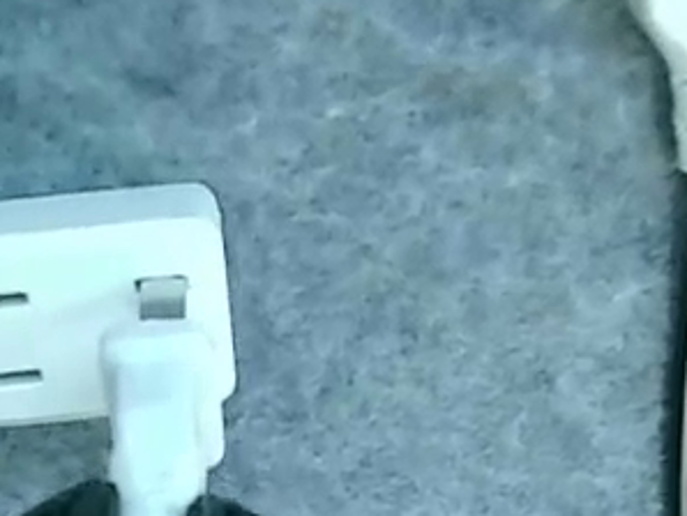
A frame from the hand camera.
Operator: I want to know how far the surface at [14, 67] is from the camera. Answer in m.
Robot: 0.148 m
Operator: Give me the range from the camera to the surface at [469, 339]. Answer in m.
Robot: 0.171 m
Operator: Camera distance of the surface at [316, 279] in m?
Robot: 0.164 m
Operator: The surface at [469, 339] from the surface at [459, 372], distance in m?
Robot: 0.006 m
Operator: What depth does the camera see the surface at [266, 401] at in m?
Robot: 0.171 m
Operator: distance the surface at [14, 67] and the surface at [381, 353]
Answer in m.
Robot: 0.072 m
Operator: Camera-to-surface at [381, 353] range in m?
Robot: 0.170 m
